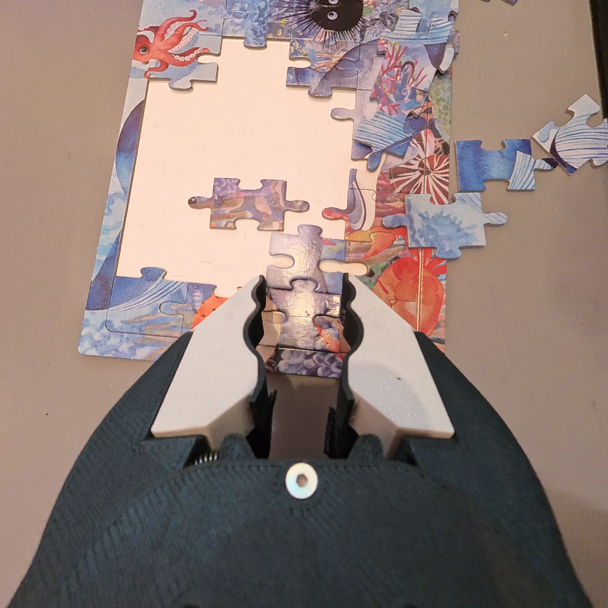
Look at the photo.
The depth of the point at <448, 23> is 6.5 inches.
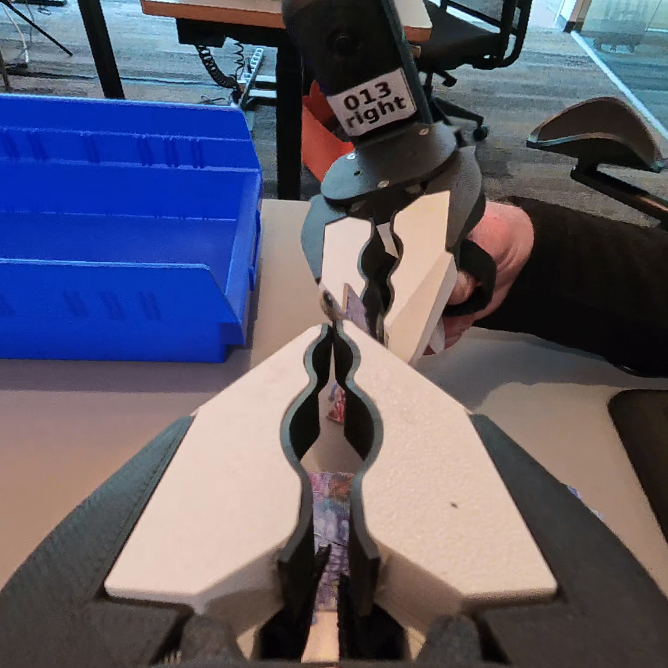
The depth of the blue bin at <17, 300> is 11.6 inches.
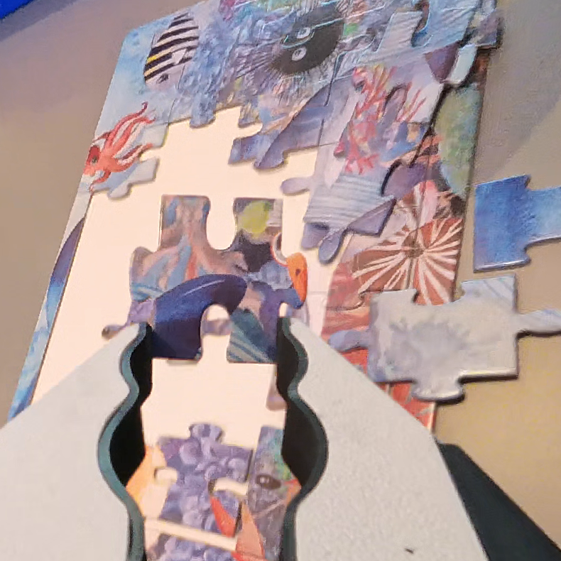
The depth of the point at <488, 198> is 8.6 inches.
